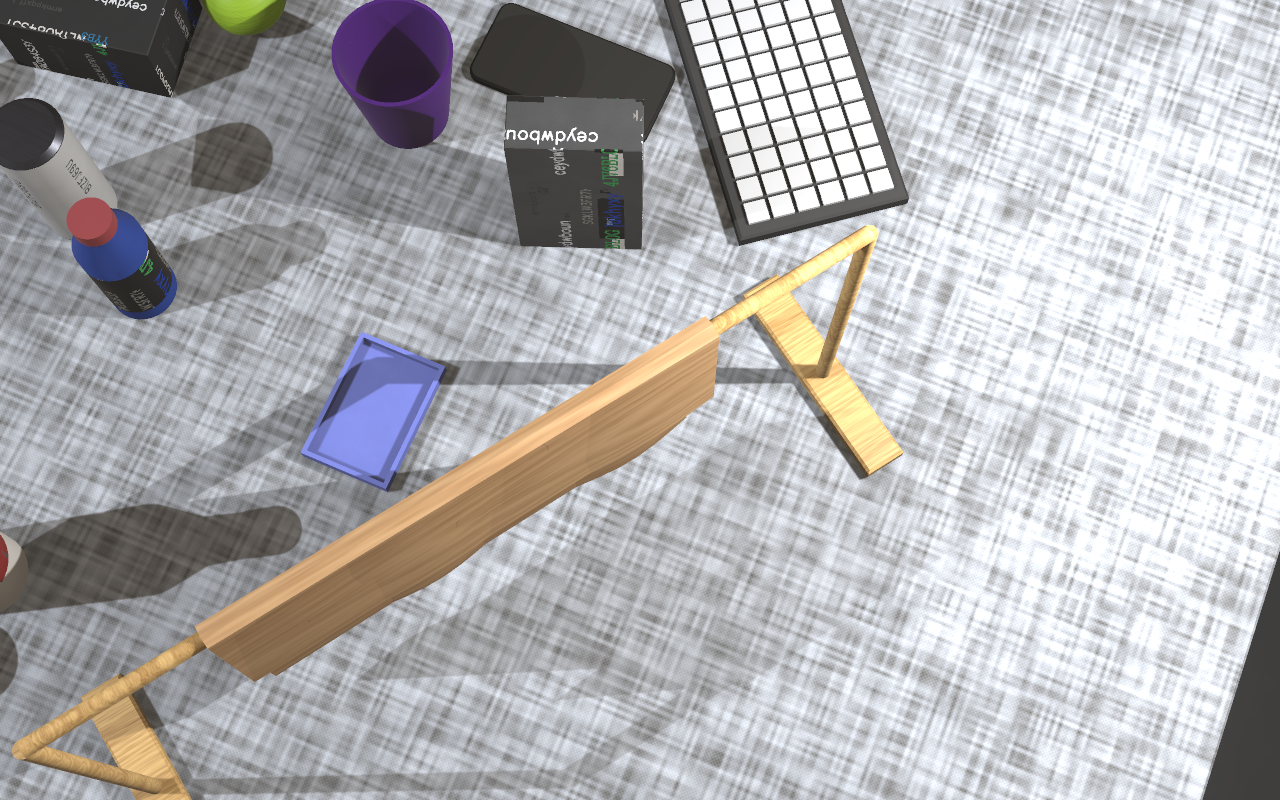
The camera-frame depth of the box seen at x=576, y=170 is 1142 millimetres.
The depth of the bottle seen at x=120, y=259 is 1165 millimetres.
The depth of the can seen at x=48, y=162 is 1155 millimetres.
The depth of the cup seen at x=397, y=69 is 1298 millimetres.
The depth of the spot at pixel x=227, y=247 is 1274 millimetres.
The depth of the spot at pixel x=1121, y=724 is 1175 millimetres.
